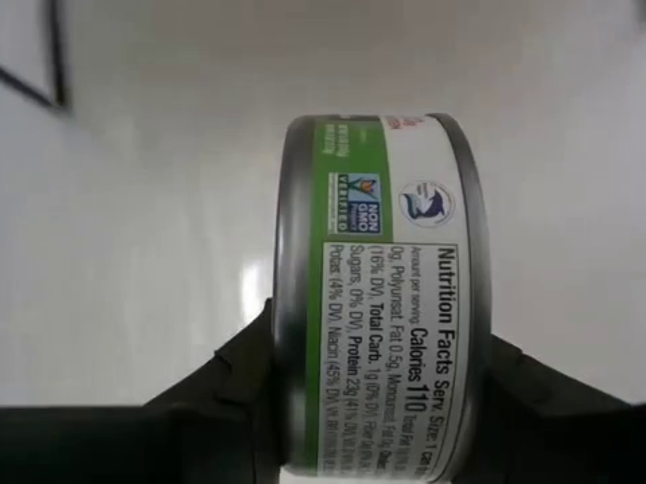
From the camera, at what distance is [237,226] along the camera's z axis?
11.16 inches

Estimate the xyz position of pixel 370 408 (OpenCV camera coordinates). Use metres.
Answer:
(0.008, 0.027, 0.069)

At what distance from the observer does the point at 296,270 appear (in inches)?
2.79

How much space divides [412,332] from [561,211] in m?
0.250

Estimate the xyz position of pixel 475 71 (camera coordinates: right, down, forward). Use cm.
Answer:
(10.0, -11.2, 28.9)

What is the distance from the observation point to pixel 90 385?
0.900 feet

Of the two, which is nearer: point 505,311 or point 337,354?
point 337,354

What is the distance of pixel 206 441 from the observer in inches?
1.67

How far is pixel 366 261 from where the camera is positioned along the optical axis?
0.228ft

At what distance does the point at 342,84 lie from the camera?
0.293 metres

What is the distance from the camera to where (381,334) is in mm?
67

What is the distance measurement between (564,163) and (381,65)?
0.438ft

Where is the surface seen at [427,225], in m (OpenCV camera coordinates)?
(0.017, -0.003, 0.072)

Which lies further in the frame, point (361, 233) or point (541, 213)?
point (541, 213)

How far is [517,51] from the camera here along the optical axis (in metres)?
0.290

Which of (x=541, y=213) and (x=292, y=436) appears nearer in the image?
(x=292, y=436)

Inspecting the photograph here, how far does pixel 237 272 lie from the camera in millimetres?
280

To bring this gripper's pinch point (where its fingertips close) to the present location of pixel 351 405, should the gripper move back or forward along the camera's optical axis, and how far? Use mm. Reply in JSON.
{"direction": "back", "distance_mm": 40}

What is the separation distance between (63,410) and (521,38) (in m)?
0.333

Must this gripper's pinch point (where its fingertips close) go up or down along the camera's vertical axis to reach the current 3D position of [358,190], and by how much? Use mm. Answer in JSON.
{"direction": "up", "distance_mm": 29}

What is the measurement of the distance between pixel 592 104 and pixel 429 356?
0.287 meters

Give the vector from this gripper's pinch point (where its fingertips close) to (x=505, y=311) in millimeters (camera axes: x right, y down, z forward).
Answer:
(105, 22, 159)

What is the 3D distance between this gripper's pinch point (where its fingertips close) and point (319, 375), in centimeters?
4.2

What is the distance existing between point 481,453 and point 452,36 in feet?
0.944
